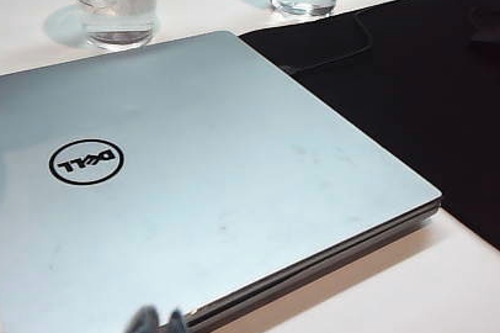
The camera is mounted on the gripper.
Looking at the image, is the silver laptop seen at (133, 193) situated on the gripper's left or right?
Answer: I'm going with left.
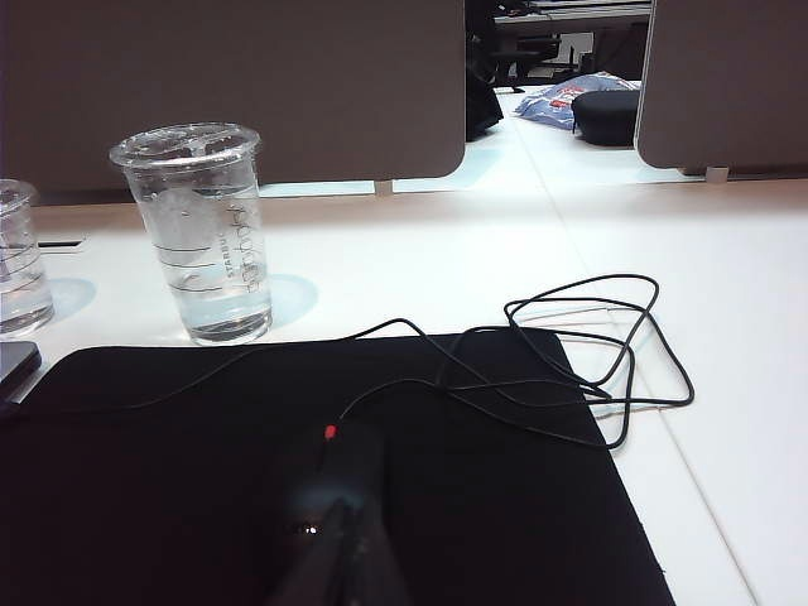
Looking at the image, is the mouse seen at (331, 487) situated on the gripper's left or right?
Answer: I'm going with left.
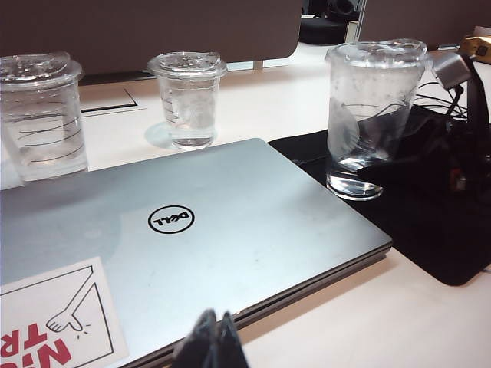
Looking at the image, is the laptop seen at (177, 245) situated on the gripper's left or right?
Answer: I'm going with left.
